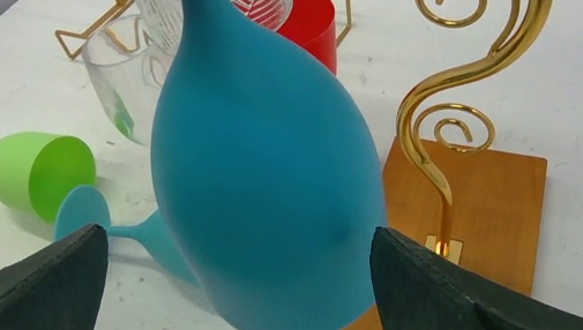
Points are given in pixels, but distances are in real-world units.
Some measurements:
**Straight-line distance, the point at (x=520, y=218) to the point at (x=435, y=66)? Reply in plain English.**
Best guess: 20.9 centimetres.

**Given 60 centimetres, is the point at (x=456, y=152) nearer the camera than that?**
Yes.

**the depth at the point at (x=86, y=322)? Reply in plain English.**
Maybe 12.4 centimetres.

